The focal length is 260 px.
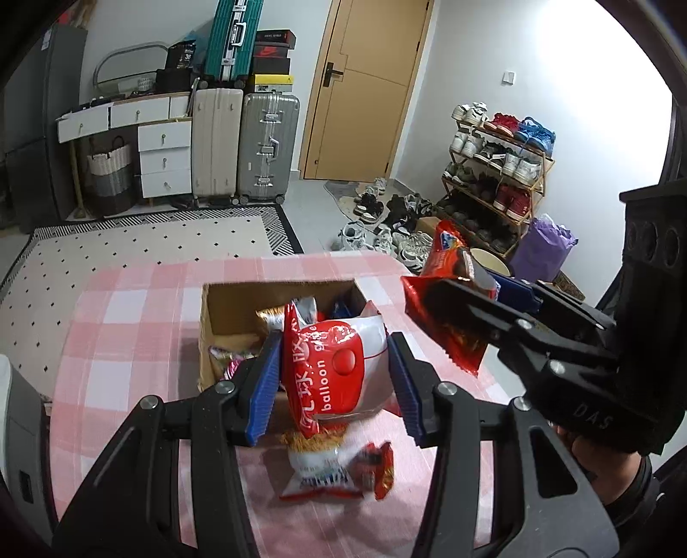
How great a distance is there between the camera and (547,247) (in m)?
1.375

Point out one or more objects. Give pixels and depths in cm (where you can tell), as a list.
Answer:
- wooden door (365, 86): 235.0 cm
- cardboard box (223, 309): 37.5 cm
- dotted rug (150, 240): 146.7 cm
- shoe rack (498, 171): 167.9 cm
- small red packet (380, 468)
- red-and-white balloon gum bag (338, 365): 10.6 cm

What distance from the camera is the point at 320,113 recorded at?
2.391 metres

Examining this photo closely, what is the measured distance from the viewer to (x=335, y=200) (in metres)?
2.529

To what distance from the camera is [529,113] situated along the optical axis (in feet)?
5.068

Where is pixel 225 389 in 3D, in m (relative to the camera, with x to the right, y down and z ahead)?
(-0.036, 0.037, 0.073)

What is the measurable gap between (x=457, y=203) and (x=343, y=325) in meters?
2.531

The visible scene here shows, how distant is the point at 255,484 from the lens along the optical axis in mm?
246

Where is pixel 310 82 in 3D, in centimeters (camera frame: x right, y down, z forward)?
(-26.8, -186.1, 212.7)

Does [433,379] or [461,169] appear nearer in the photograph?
[433,379]

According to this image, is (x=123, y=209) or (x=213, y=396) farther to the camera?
(x=123, y=209)

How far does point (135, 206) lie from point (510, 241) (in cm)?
319.9

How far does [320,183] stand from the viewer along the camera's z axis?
2.880 m

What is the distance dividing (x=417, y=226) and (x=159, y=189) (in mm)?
2165

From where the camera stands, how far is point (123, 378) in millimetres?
299

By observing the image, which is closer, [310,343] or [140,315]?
[310,343]

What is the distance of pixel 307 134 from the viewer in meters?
2.503

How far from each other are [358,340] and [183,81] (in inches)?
83.76
